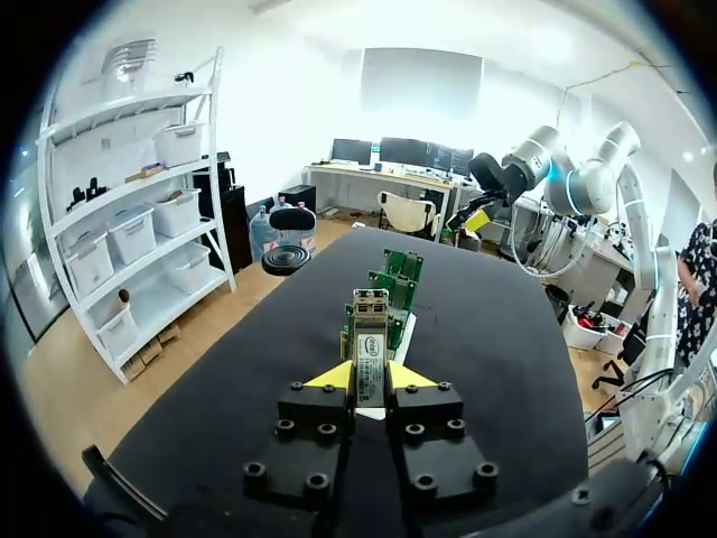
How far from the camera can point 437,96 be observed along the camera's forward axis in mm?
2309

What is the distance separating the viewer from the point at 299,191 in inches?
95.80

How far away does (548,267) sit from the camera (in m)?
2.128

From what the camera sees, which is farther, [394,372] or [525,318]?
[525,318]

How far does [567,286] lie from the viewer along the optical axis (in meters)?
1.548

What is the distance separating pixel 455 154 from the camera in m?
2.401

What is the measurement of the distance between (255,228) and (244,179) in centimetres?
59.3

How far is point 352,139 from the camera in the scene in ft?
9.716

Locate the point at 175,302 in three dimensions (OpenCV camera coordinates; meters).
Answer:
(-1.271, 0.184, 1.150)

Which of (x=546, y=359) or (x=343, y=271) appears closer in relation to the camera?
(x=546, y=359)

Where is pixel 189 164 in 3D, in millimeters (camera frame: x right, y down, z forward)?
(-1025, -627, 945)

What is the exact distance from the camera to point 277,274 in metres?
1.302

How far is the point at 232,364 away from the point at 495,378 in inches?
17.41

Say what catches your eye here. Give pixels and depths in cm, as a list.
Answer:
- module (368, 325): 11.4 cm

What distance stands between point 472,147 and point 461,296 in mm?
2755

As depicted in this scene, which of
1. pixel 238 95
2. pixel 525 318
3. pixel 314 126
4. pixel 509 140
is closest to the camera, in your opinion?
pixel 525 318

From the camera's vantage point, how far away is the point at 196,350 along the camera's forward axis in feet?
3.584

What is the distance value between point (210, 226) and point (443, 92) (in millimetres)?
2993
